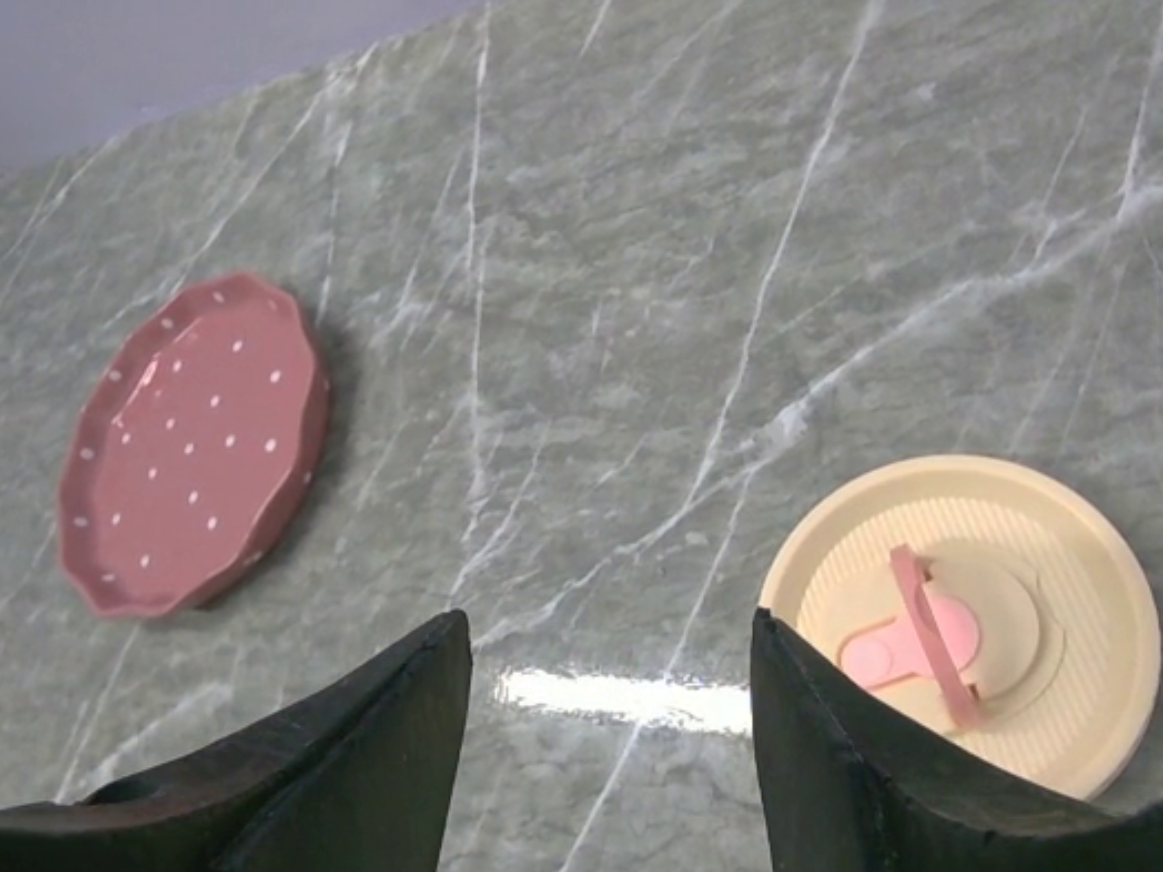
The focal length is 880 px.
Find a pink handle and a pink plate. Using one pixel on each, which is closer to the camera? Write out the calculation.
Pink handle: at (962, 704), depth ~ 24.5 cm
Pink plate: at (198, 442), depth ~ 47.0 cm
Comparison: 24.5 < 47.0
Closer: pink handle
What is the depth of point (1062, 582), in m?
0.252
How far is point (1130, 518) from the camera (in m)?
0.262
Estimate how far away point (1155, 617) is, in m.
0.234
